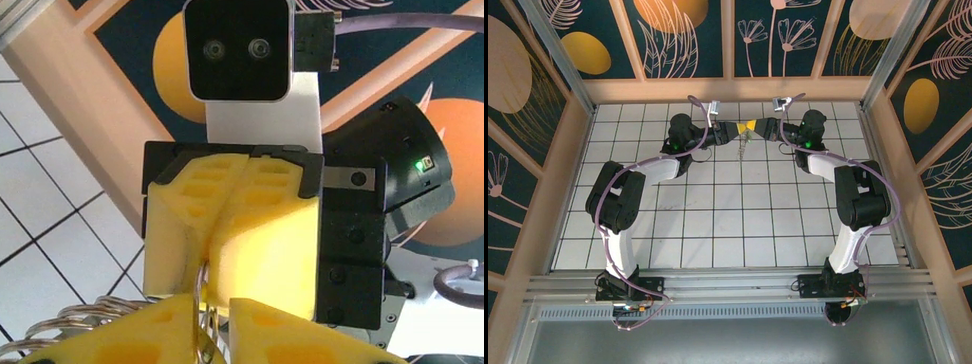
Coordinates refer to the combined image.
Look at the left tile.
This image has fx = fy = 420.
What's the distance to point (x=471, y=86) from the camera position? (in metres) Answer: 0.63 metres
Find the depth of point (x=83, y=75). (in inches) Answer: 26 inches
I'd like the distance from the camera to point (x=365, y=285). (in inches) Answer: 7 inches
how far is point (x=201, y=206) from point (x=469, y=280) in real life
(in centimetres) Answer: 26 centimetres
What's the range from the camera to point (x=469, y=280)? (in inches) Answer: 12 inches
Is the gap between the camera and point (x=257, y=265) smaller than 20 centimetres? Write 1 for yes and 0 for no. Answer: 1
